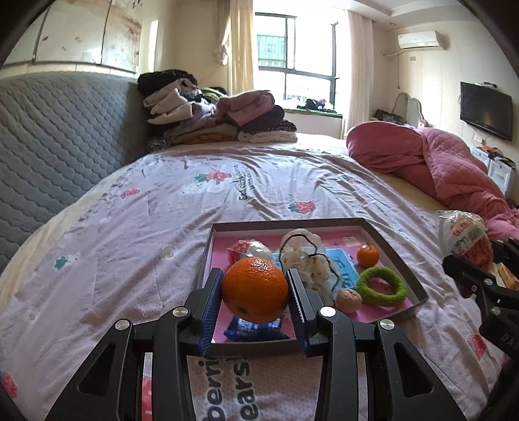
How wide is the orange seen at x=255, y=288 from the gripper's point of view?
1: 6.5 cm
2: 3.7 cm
2

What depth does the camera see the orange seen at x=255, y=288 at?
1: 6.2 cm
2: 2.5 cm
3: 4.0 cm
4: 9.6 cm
4

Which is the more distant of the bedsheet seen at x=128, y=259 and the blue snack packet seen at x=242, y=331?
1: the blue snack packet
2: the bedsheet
2

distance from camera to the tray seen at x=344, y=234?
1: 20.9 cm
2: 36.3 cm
2

